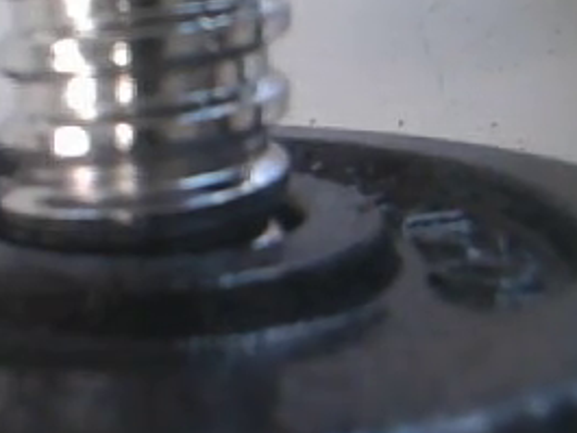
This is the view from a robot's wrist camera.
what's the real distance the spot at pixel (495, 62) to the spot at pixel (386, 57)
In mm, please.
18mm
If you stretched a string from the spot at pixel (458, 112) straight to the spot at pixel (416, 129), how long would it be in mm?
7mm
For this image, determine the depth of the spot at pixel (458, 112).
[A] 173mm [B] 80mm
A
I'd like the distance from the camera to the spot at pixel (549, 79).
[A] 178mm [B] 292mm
A
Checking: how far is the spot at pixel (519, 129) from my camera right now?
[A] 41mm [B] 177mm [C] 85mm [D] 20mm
B
